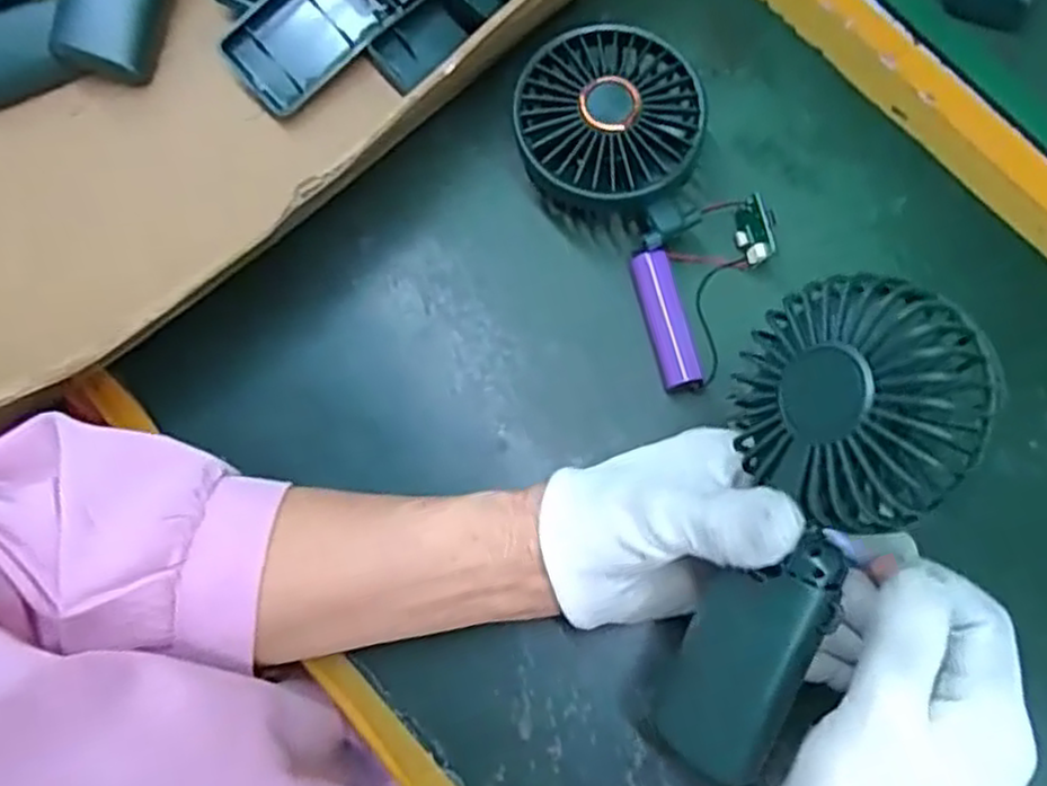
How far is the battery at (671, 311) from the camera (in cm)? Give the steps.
Edges: (645, 248), (688, 391)
Actual span ≈ 7.1 cm
Span in pixels = sqrt((688 - 645)^2 + (391 - 248)^2) = 149 px
Focal length ≈ 820 px
Distance from the camera = focal length * actual span / span in pixels = 820 * 7.1 / 149 = 39.1 cm
